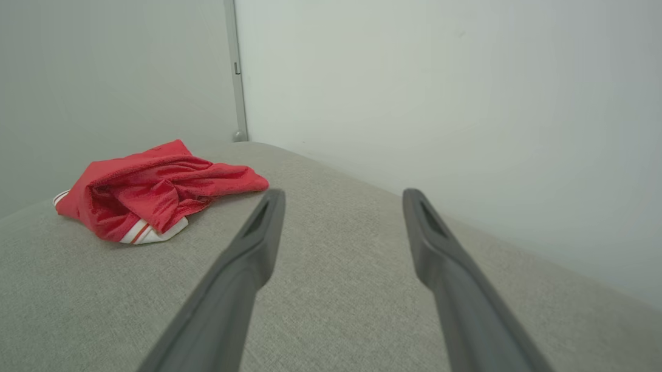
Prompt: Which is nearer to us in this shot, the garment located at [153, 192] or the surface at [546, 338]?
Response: the surface at [546, 338]

